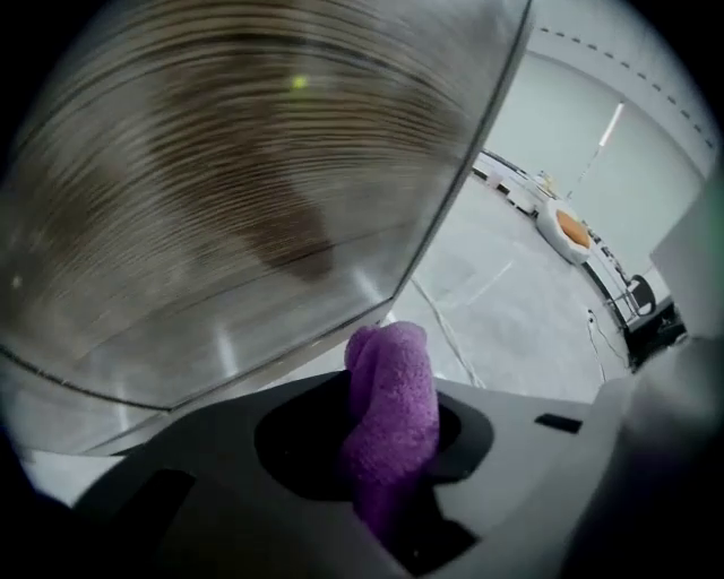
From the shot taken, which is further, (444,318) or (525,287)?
(525,287)

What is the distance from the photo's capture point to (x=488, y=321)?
557 millimetres

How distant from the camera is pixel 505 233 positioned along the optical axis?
1107mm

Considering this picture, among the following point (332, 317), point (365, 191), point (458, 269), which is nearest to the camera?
point (365, 191)

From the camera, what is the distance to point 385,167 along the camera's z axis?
0.254 ft

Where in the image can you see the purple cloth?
[393, 411]

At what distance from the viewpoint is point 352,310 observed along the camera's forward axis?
21.0 centimetres

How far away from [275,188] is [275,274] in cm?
4.9

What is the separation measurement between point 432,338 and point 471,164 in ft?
1.520

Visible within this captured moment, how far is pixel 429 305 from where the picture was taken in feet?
1.818

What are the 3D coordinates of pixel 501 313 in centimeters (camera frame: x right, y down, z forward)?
(55.6, 9.6, 59.5)

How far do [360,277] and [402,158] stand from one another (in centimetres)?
10.1

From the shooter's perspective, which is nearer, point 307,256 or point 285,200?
point 285,200

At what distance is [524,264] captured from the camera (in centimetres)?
90.5

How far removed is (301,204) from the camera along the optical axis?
0.225 feet

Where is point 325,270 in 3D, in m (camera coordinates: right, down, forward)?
(-0.028, -0.014, 0.117)

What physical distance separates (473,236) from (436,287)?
0.589 m

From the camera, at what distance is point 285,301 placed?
0.115m

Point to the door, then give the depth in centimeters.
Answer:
(227, 193), 4.6 centimeters
